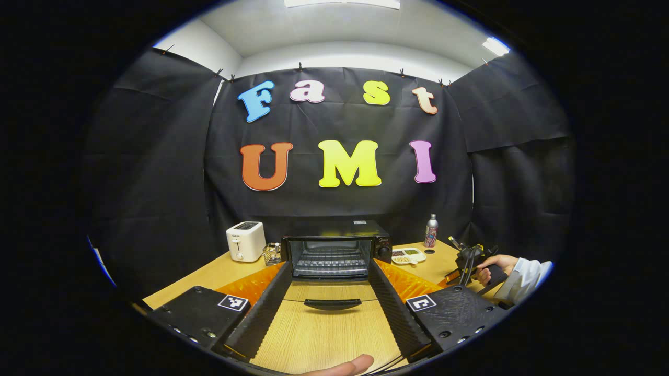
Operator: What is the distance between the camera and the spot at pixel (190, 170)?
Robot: Roughly 61.7 cm.
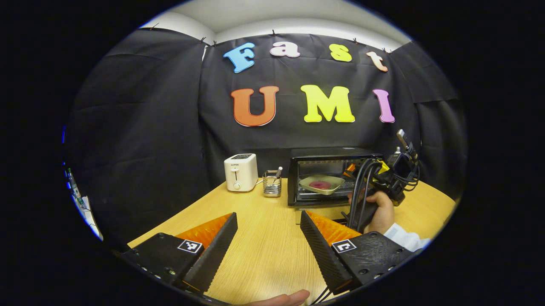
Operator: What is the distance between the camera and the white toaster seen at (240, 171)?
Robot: Roughly 52.0 cm.
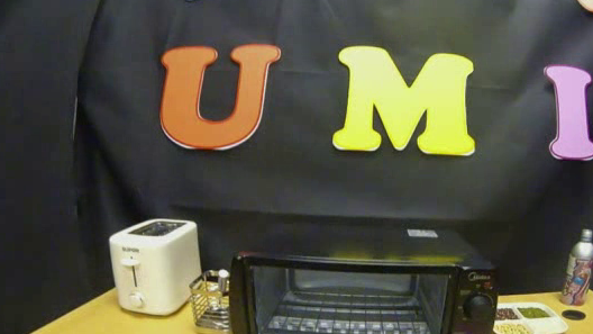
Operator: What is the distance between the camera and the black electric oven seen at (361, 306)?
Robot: Roughly 52.9 cm.
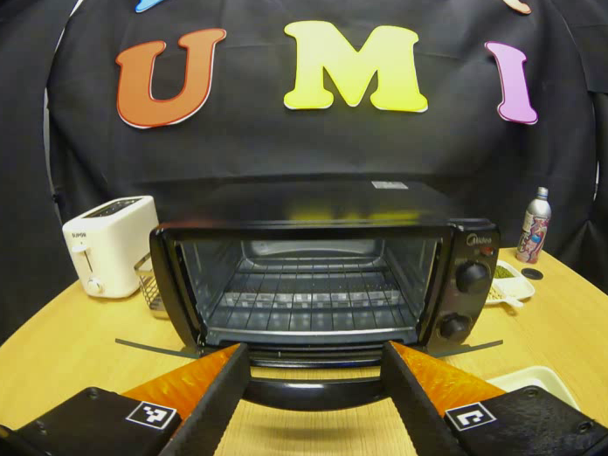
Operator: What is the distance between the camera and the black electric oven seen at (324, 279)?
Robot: Roughly 38.3 cm.
